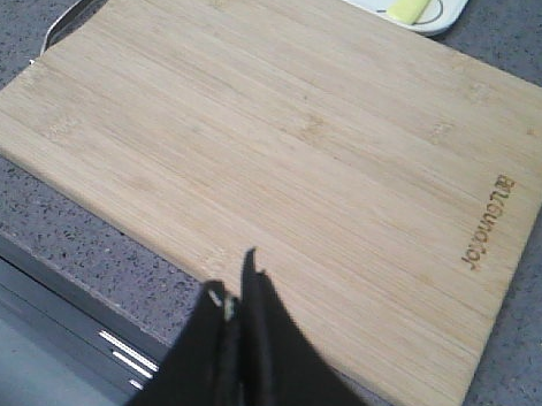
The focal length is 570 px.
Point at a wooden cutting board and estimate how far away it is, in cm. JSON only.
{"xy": [250, 112], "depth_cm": 37.4}
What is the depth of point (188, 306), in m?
0.322
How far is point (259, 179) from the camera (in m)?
0.346
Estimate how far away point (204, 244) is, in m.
0.325
